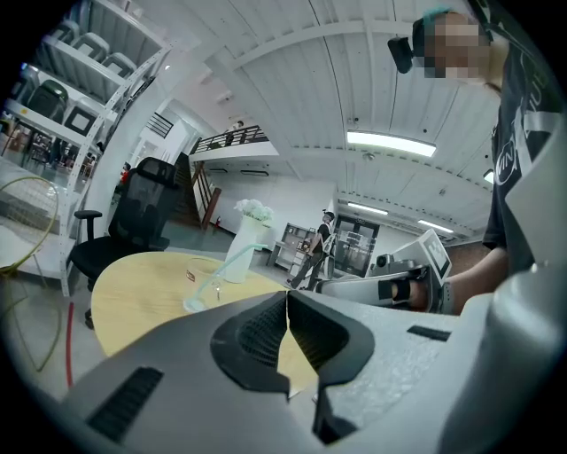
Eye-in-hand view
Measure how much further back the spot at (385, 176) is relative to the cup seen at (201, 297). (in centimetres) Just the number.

225

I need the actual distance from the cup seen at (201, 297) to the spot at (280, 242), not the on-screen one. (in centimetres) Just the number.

349

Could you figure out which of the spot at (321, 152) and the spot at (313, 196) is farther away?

spot at (313, 196)

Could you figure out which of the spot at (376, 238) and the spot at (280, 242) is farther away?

spot at (376, 238)

